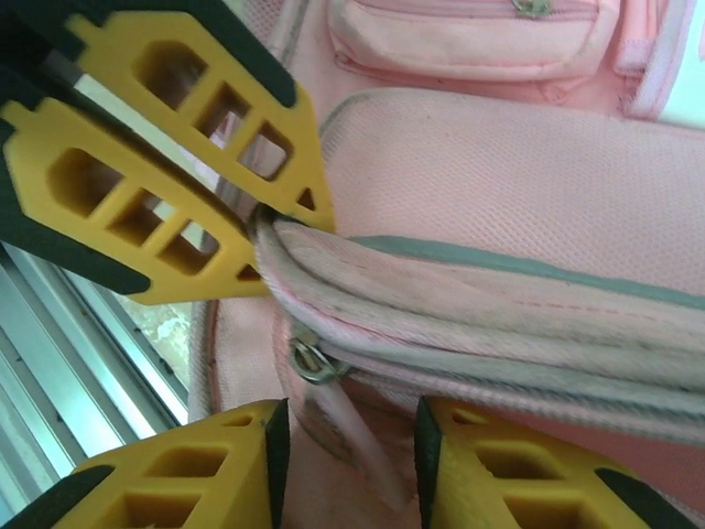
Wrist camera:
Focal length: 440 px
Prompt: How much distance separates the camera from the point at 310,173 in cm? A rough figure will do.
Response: 10 centimetres

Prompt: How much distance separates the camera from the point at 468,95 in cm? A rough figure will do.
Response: 17 centimetres

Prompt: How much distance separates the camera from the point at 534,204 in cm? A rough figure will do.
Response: 13 centimetres

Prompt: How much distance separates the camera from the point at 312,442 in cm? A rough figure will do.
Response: 10 centimetres

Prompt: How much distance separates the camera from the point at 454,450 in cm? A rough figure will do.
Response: 7 centimetres

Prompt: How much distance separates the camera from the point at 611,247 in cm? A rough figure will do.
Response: 13 centimetres

